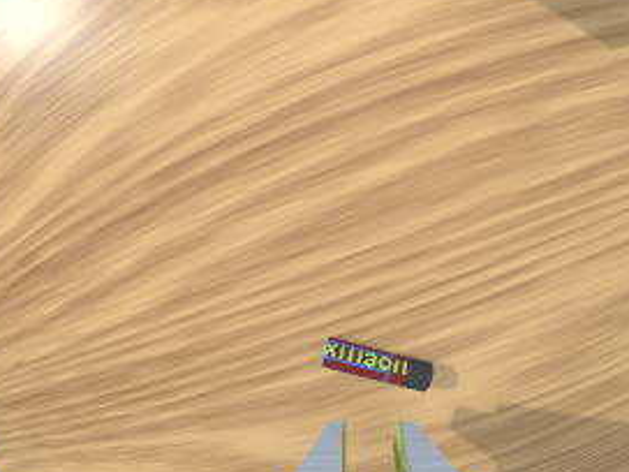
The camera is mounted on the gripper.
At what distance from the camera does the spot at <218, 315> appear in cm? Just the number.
18.3
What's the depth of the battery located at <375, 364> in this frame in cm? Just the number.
16.7
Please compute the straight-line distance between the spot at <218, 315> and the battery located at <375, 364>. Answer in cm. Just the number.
7.6
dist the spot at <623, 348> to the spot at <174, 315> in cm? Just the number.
23.7
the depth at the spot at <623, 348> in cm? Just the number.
16.7
